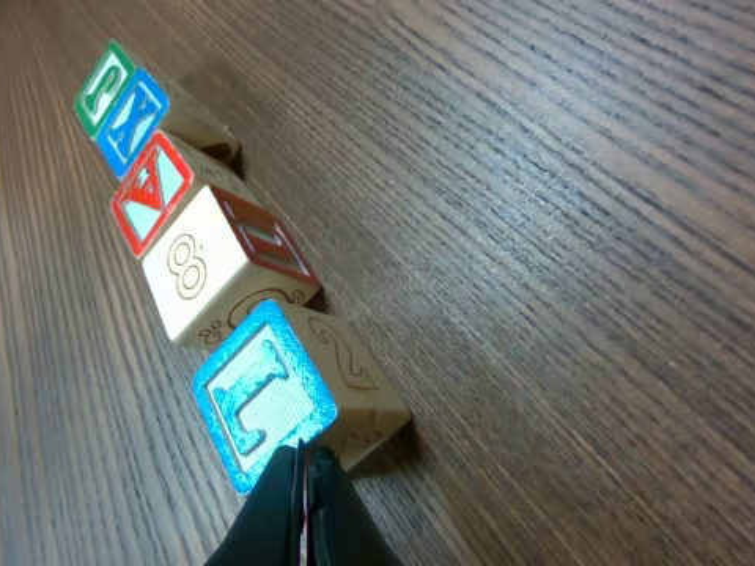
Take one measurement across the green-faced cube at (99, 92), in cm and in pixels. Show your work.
Physical size ≈ 2.9 cm
Endpoints: (82, 123), (124, 51)
Apparent size = √((124 - 82)² + (123 - 51)²) = 83 px
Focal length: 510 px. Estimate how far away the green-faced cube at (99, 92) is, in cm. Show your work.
Distance from the camera = focal length × physical size / apparent size = 510 × 2.9 / 83 = 17.8 cm
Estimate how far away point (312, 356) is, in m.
0.102
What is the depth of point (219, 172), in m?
0.155
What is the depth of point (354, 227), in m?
0.135
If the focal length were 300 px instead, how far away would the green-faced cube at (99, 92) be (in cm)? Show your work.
Distance from the camera = focal length × physical size / apparent size = 300 × 2.9 / 83 = 10.5 cm
